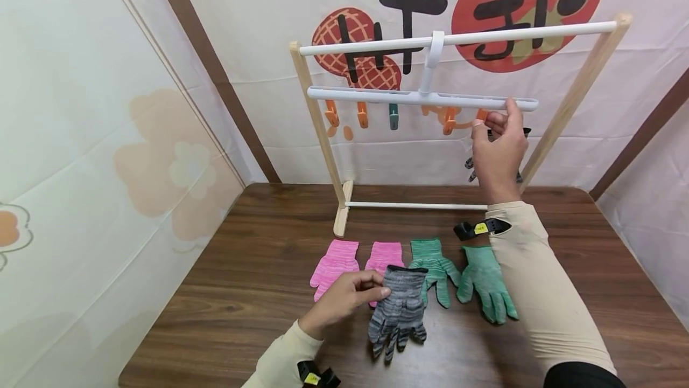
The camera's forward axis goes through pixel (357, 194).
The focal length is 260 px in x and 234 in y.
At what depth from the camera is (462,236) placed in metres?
0.40

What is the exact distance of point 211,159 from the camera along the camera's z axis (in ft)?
2.32

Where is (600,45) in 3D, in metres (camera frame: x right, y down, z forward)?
(0.329, -0.224, 0.350)

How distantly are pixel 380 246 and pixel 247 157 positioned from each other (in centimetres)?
50.6

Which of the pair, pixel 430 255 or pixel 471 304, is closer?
pixel 471 304

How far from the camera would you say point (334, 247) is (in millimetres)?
633

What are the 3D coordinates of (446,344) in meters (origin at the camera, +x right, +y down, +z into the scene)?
(0.161, 0.302, 0.467)

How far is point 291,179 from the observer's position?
2.706 ft

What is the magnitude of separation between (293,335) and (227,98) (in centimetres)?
58.9

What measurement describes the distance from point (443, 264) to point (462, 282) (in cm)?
5.5

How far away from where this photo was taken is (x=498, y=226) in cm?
36.3

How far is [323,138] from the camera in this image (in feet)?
1.69

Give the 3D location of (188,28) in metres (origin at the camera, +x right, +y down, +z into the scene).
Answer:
(-0.338, -0.367, 0.516)

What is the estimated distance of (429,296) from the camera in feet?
1.72

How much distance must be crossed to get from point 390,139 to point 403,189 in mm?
175

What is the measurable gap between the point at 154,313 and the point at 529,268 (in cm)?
71.8

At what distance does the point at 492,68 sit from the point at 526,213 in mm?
357

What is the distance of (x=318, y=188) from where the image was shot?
2.698 ft

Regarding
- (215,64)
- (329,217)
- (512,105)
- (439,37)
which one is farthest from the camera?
(329,217)

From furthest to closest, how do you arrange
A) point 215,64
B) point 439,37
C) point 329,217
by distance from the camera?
point 329,217 → point 215,64 → point 439,37

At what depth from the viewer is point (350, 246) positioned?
63.0cm

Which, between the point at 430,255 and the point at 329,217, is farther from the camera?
the point at 329,217

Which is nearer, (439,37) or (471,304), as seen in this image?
(439,37)
